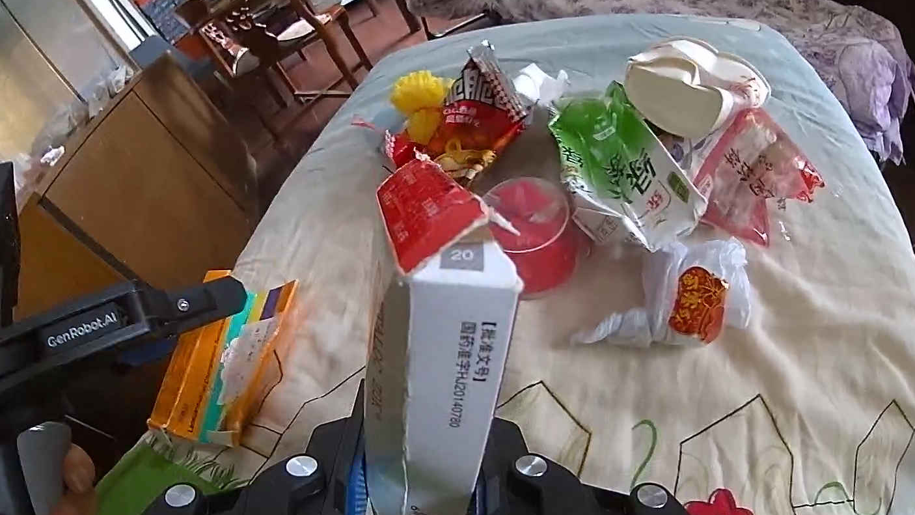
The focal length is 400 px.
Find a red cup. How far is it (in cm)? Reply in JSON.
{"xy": [548, 246], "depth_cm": 15.8}
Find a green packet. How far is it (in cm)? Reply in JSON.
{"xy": [620, 176], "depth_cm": 17.0}
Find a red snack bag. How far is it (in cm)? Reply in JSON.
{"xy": [483, 111], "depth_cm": 20.2}
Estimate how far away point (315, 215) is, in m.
0.28
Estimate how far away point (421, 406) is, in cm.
6.4
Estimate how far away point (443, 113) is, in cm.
21.0
